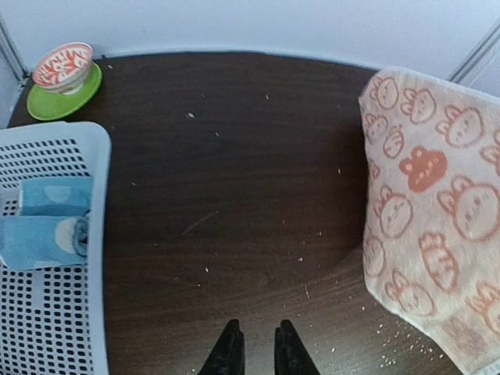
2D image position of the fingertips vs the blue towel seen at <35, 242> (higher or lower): lower
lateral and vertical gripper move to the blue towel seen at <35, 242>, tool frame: 246 mm to the left, 50 mm down
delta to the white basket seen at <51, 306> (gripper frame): 257 mm to the left, 137 mm down, 93 mm forward
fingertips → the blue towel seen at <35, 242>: 274 mm
